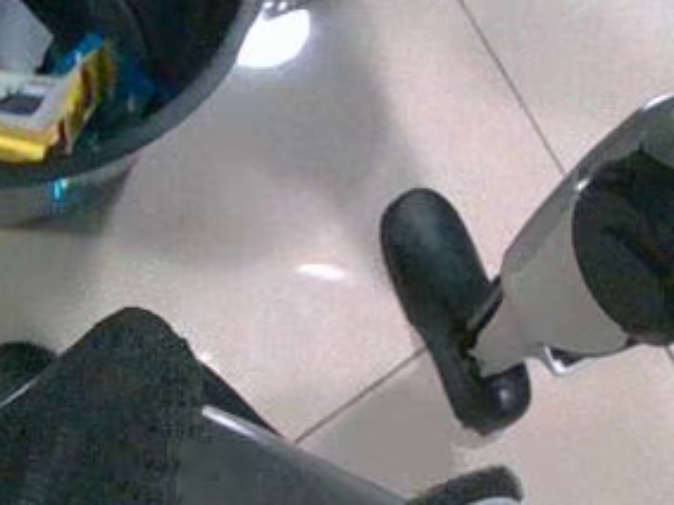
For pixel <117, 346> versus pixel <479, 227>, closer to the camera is pixel <117, 346>.
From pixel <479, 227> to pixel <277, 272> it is 16.0 cm.
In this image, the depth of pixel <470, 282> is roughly 69.4 cm.
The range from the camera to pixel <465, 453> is 70.2 cm.
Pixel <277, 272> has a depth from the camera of 67.5 cm.
